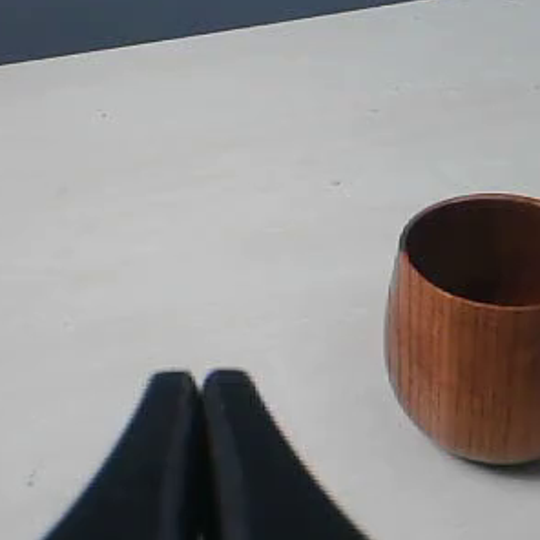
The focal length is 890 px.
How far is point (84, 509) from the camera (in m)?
0.08
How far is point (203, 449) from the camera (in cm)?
9.4
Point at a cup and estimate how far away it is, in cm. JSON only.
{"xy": [500, 327], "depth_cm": 28.5}
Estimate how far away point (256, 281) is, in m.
0.43
